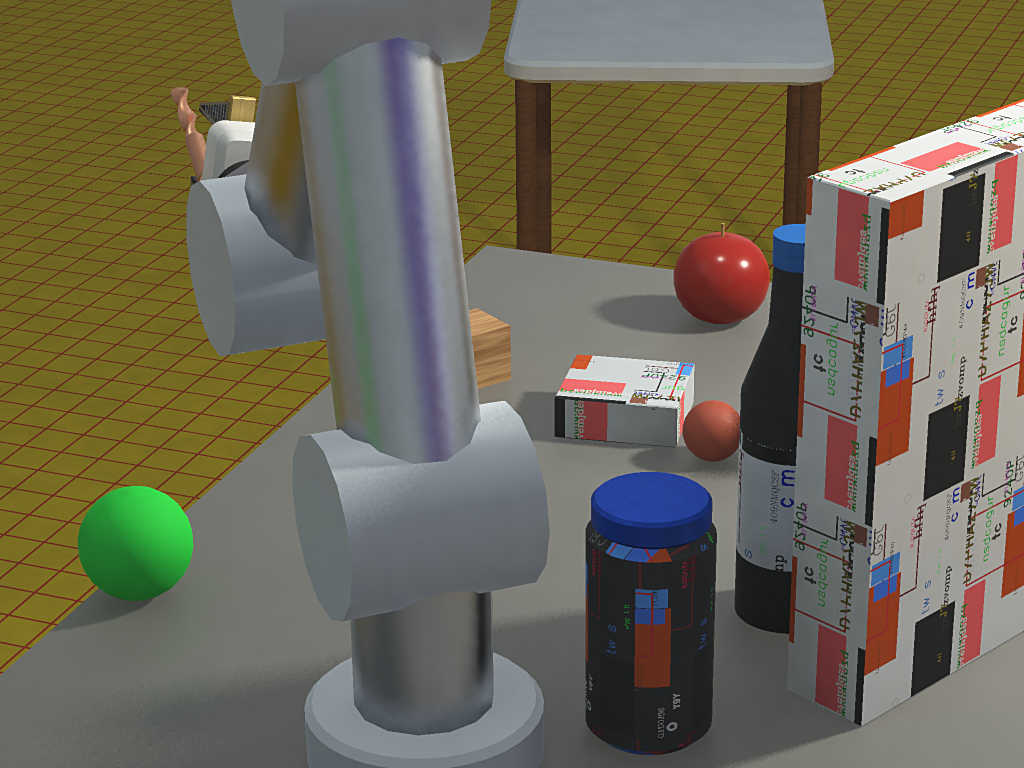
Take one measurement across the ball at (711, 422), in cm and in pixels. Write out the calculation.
Actual size ~ 3.9 cm
Opposite edges: (711, 400), (711, 460)
Apparent size = 460 - 400 = 60 px
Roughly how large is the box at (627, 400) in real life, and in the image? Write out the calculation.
Actual size ~ 9.2 cm
Opposite edges: (556, 395), (691, 406)
Apparent size = sqrt((691 - 556)**2 + (406 - 395)**2) = 135 px
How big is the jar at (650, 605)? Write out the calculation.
Actual size ~ 14.6 cm
Opposite edges: (648, 754), (652, 472)
Apparent size = sqrt((652 - 648)**2 + (754 - 472)**2) = 282 px
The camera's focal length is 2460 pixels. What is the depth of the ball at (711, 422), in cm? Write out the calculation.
Distance from the camera = focal length * actual size / apparent size = 2460 * 3.9 / 60 = 159.9 cm
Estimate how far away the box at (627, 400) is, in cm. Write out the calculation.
Distance from the camera = focal length * actual size / apparent size = 2460 * 9.2 / 135 = 167.6 cm
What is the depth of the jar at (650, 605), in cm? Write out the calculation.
Distance from the camera = focal length * actual size / apparent size = 2460 * 14.6 / 282 = 127.4 cm
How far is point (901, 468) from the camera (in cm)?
126.0
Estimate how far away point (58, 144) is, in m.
4.42
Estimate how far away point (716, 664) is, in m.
1.37
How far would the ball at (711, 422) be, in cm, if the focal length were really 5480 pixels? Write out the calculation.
Distance from the camera = focal length * actual size / apparent size = 5480 * 3.9 / 60 = 356.2 cm
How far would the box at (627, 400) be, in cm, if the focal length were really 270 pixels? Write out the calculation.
Distance from the camera = focal length * actual size / apparent size = 270 * 9.2 / 135 = 18.4 cm
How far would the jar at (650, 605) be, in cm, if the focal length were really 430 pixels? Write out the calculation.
Distance from the camera = focal length * actual size / apparent size = 430 * 14.6 / 282 = 22.3 cm
